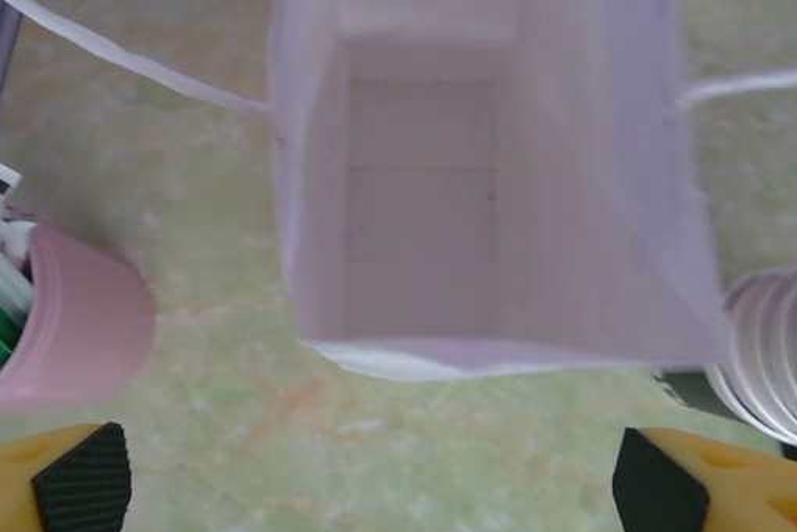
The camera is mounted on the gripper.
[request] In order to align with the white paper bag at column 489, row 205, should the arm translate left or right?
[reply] My answer: right.
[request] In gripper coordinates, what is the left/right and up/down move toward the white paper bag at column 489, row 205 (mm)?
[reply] You'd move 84 millimeters to the right and 131 millimeters down.
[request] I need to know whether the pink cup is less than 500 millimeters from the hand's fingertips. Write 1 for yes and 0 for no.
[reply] 1
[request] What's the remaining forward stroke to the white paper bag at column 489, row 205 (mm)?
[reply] Something like 325 millimeters.
